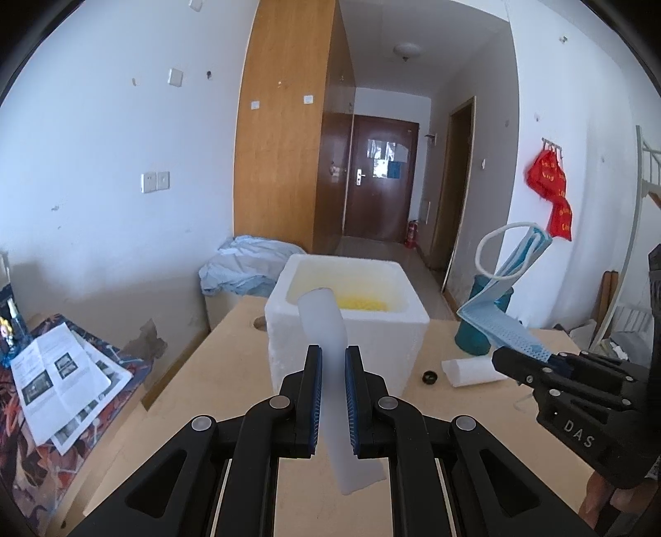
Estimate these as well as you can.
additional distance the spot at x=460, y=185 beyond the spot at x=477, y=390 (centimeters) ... 212
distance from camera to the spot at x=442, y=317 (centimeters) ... 204
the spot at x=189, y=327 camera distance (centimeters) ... 129
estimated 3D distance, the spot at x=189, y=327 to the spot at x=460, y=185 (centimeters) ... 294
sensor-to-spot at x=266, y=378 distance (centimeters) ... 37
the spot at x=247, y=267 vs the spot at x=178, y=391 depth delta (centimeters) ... 104
